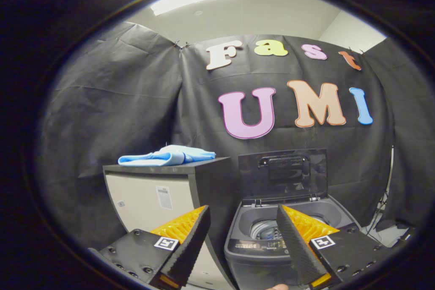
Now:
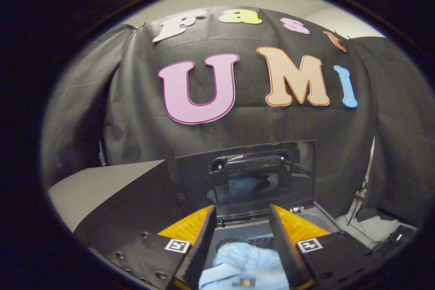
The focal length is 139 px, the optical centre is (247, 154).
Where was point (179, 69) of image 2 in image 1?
[234, 98]
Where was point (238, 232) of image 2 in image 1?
[270, 213]
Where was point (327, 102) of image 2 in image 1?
[343, 122]
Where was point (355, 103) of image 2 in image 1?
[370, 120]
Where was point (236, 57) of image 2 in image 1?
[274, 90]
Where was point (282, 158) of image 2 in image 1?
[304, 159]
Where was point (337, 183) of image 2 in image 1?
[355, 190]
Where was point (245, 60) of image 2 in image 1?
[280, 92]
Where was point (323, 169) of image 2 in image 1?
[342, 176]
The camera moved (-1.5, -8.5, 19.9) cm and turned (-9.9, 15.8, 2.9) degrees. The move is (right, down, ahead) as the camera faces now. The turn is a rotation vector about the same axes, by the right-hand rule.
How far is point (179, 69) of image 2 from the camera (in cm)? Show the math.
Match in image 1: (234, 98)
Lens distortion: too large to triangulate
Depth by eye ~ 38.7 cm
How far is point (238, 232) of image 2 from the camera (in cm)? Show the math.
Match in image 1: (270, 213)
Lens distortion: too large to triangulate
Depth by eye ~ 33.9 cm
